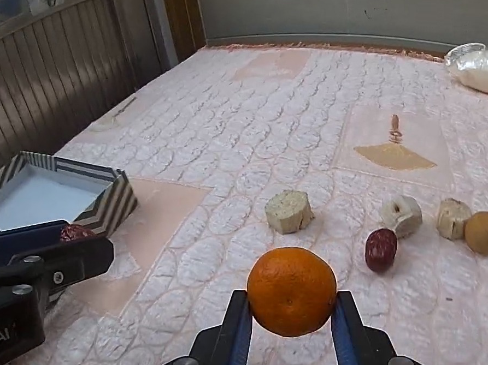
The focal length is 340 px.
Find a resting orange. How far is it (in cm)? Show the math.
Pixel: (289, 286)
Edge pixels: (291, 247), (291, 336)
Size in the image = 336 - 247 = 89 px
Physical size ≈ 3.1 cm
Distance = focal length · physical size / size in the image = 340 · 3.1 / 89 = 11.8 cm
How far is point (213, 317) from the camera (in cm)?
18.7
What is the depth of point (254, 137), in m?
0.332
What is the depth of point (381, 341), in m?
0.089
